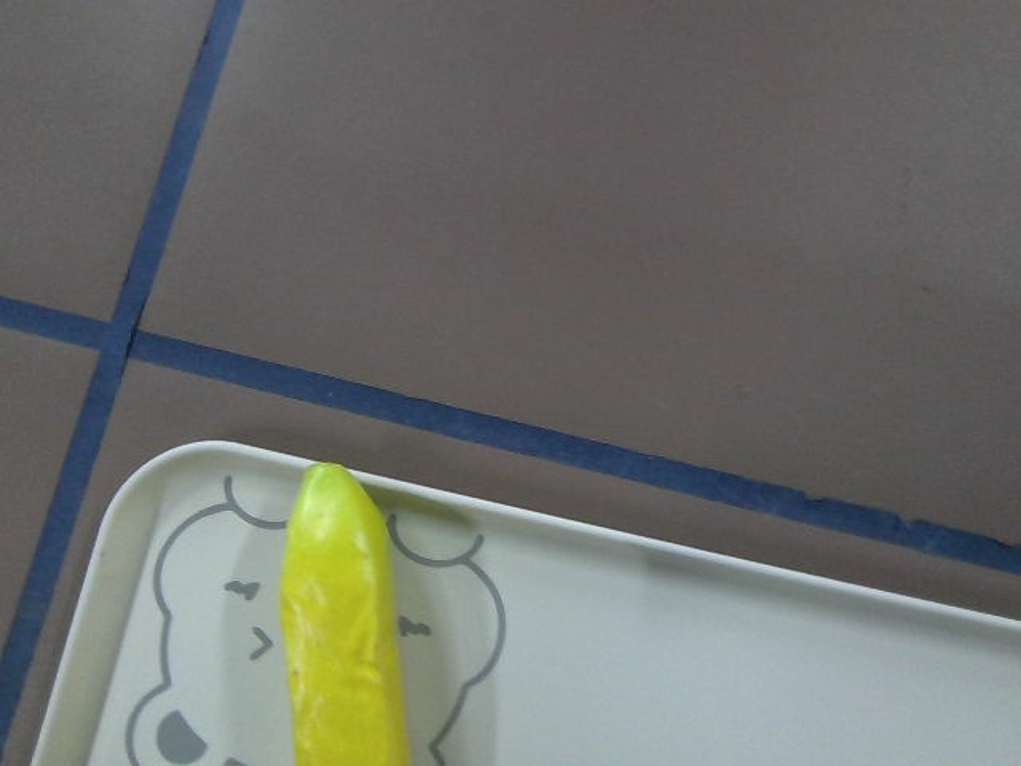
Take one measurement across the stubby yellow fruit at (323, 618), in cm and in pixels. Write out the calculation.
True span ≈ 3.1 cm
Endpoints: (283, 622), (394, 612)
Span in pixels = √((394 - 283)² + (622 - 612)²) = 111 px
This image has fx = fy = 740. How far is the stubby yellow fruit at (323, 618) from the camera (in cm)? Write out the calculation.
Depth = focal length · true span / span in pixels = 740 · 3.1 / 111 = 20.7 cm
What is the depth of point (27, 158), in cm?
25.3
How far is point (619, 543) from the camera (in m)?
0.227
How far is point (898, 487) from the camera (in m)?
0.234
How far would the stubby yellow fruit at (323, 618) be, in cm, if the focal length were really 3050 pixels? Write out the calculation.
Depth = focal length · true span / span in pixels = 3050 · 3.1 / 111 = 85.2 cm
